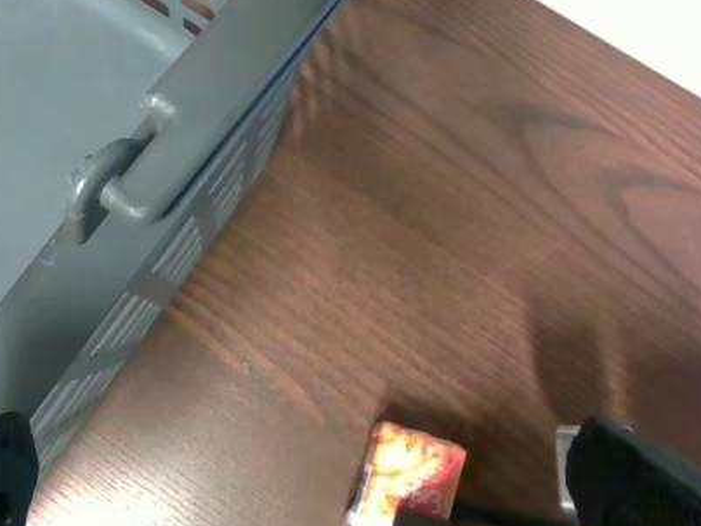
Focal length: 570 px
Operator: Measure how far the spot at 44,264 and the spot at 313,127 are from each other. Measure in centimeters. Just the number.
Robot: 31.3
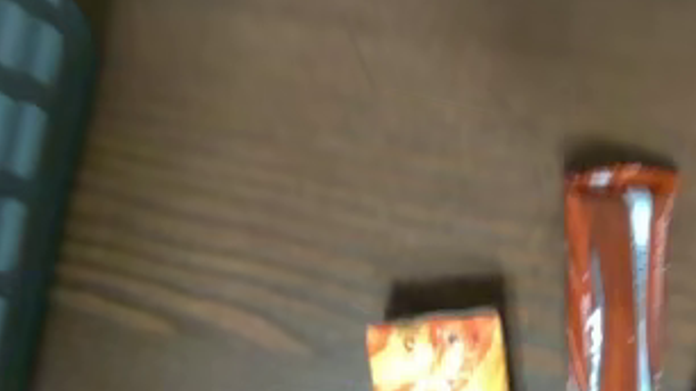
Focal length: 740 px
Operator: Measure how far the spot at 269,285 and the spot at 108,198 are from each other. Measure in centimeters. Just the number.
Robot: 8.3
